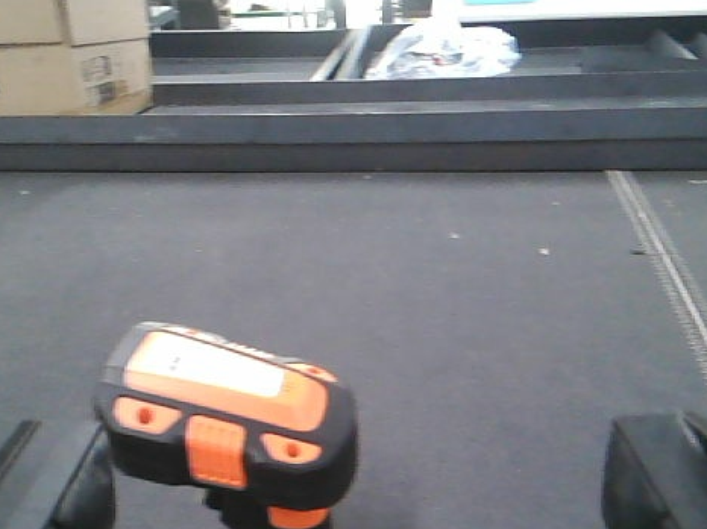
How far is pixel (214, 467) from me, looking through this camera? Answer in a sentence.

The estimated depth of pixel (214, 467) from the camera is 0.287 metres.

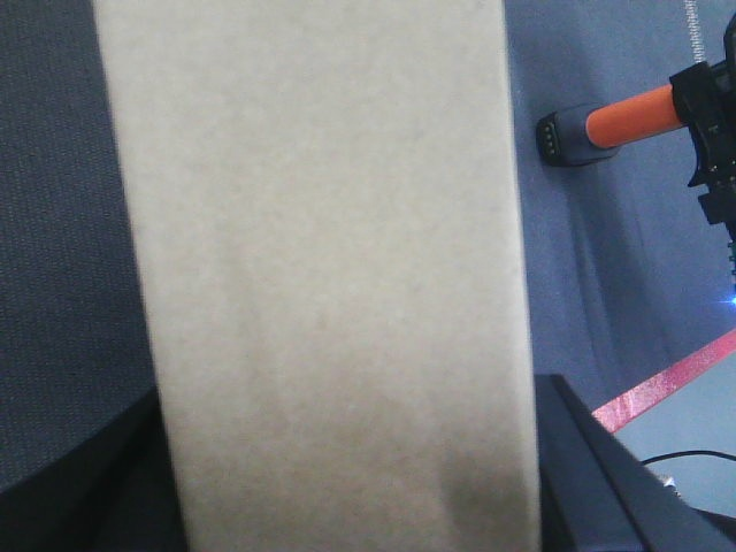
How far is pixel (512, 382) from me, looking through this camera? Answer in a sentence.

The estimated depth of pixel (512, 382) from the camera is 0.071 metres.

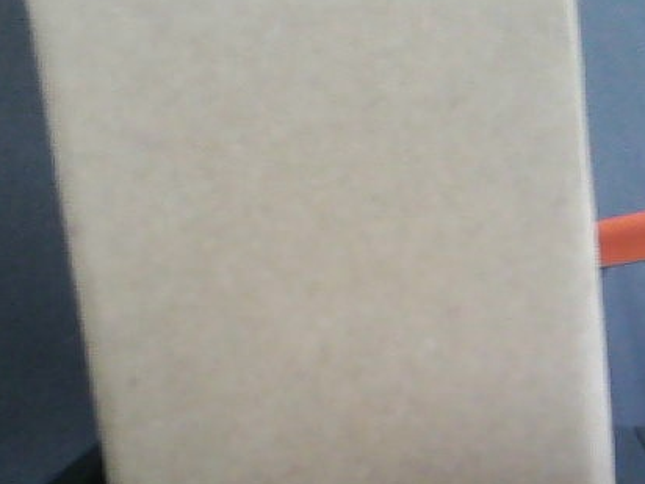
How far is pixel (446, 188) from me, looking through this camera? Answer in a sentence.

The estimated depth of pixel (446, 188) from the camera is 0.066 metres.

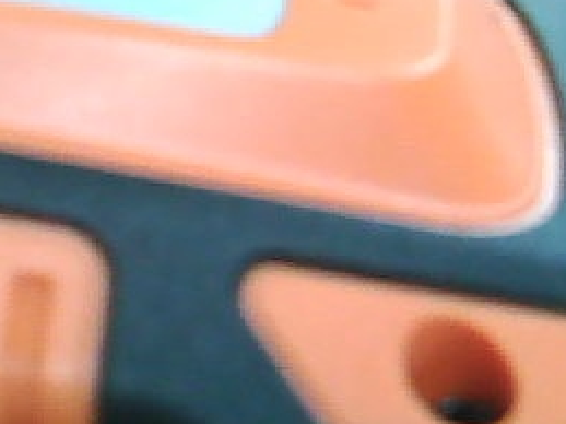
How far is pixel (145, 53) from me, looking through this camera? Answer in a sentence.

The estimated depth of pixel (145, 53) from the camera is 0.067 metres.

